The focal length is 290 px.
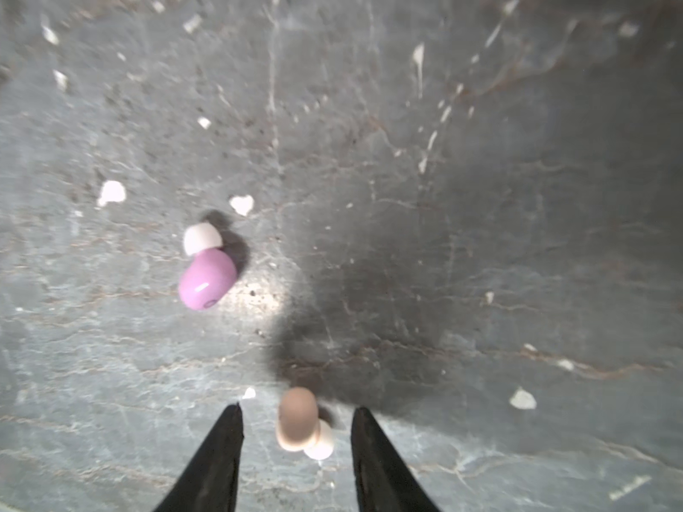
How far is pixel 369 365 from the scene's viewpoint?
105mm

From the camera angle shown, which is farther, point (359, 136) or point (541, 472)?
point (541, 472)

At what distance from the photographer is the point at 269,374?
0.358 ft

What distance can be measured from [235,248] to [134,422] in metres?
0.10

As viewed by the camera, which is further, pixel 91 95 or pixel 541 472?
pixel 541 472

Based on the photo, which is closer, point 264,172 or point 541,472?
point 264,172

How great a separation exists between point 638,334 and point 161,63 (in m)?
0.16

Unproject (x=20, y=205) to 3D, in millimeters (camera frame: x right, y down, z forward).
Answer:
(-128, -19, 97)

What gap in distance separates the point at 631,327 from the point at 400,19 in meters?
0.10

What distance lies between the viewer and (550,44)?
0.260 feet

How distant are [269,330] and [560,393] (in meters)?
0.10

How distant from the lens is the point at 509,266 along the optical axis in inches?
3.70

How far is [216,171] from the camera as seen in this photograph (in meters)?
0.09

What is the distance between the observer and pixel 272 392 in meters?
0.11

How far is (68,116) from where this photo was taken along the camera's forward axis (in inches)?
3.45

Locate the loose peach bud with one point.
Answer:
(295,423)

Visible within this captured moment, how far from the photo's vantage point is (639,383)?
101 millimetres

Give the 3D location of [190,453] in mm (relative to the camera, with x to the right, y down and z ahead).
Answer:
(-70, 85, 123)
